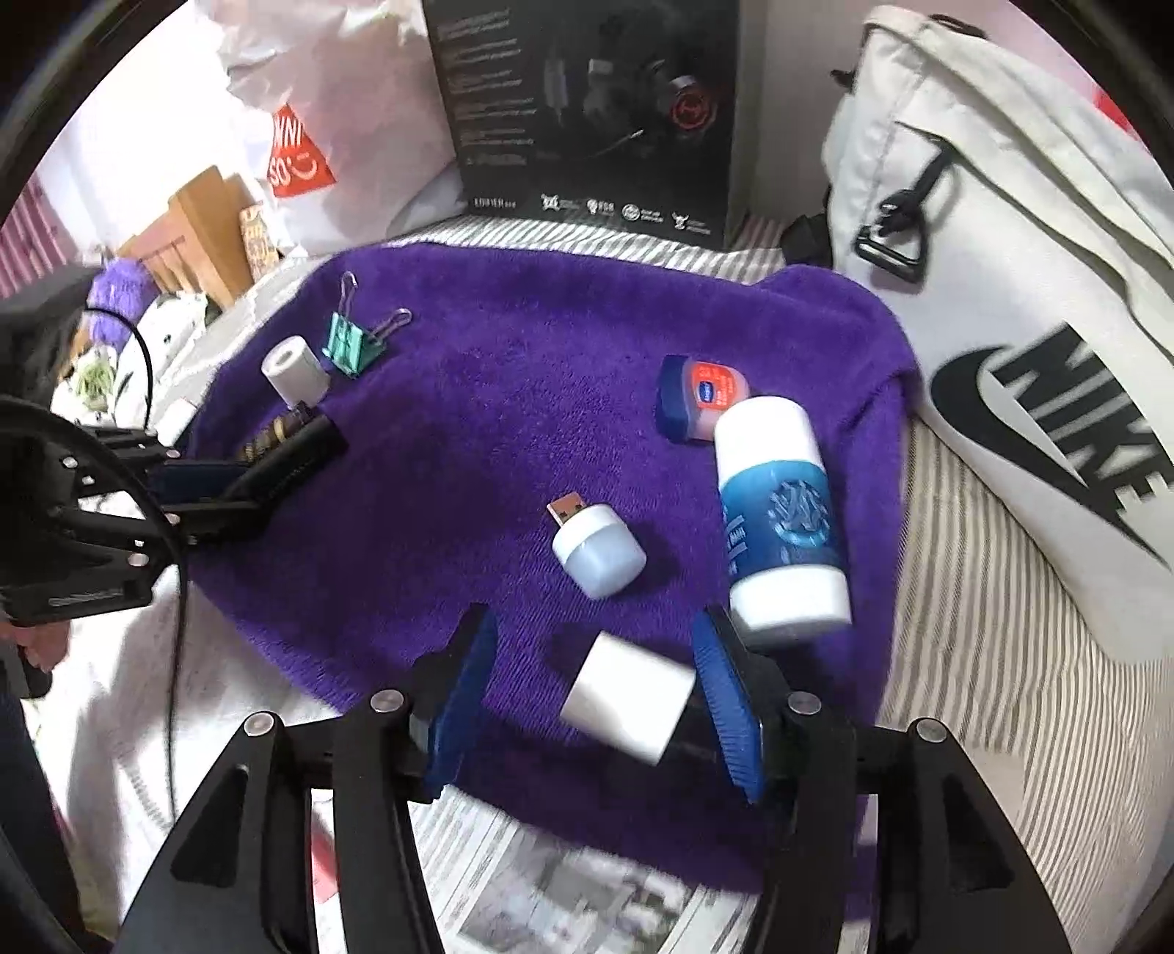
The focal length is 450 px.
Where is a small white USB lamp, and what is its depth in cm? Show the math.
Pixel: (599, 547)
Opposite edges: (560, 564), (623, 521)
Size in the image = sqrt((623 - 560)**2 + (564 - 521)**2) = 76 px
True size ~ 2.3 cm
Distance from the camera = focal length * true size / size in the image = 450 * 2.3 / 76 = 13.6 cm
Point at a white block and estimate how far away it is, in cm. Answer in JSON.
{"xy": [632, 694], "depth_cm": 10.6}
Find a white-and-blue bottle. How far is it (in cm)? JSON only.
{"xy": [782, 514], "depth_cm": 11.8}
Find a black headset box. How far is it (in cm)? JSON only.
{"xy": [588, 111], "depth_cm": 20.1}
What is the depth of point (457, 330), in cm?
22.3
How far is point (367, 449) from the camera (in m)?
0.187
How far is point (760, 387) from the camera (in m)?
0.182
